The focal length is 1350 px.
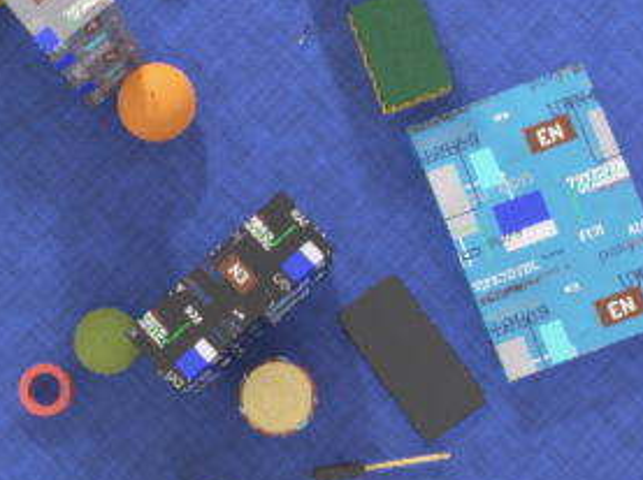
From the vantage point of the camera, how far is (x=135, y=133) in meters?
1.215

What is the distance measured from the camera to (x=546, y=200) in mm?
1220

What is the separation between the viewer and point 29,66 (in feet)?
4.138

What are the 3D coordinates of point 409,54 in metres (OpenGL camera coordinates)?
(0.079, 0.168, -1.229)

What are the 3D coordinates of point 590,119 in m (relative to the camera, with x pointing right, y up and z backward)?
(0.239, 0.108, -1.228)

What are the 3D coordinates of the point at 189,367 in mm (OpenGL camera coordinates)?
(-100, -96, -1013)

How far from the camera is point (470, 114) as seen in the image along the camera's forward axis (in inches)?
48.35

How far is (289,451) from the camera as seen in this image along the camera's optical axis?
48.21 inches

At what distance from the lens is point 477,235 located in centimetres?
121.7

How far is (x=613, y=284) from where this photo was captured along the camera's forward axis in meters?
1.213

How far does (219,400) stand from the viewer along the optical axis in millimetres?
1229

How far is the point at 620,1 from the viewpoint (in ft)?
4.169
